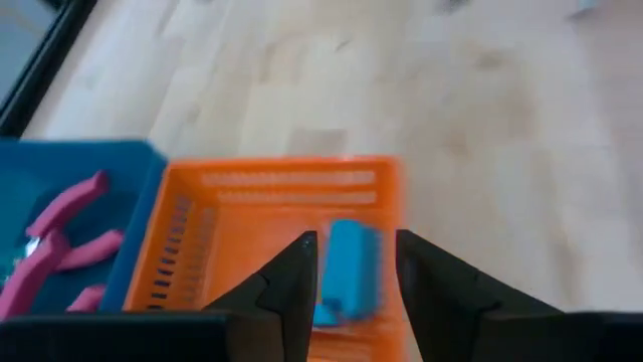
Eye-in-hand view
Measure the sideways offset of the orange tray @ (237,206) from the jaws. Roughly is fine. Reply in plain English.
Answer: It's 77 millimetres to the left.
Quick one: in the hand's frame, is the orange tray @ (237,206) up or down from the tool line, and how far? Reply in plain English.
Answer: It's 46 millimetres down in the gripper's frame.
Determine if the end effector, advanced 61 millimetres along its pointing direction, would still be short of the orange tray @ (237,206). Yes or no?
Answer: yes
